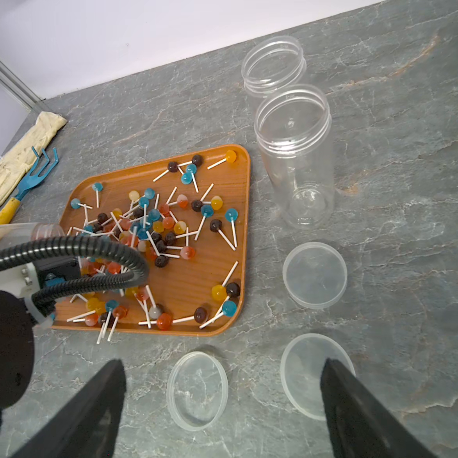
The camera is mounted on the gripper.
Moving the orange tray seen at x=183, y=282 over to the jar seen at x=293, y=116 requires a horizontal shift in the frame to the right.
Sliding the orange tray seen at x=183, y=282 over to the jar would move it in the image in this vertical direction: up.
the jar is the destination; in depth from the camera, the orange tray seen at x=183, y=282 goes closer
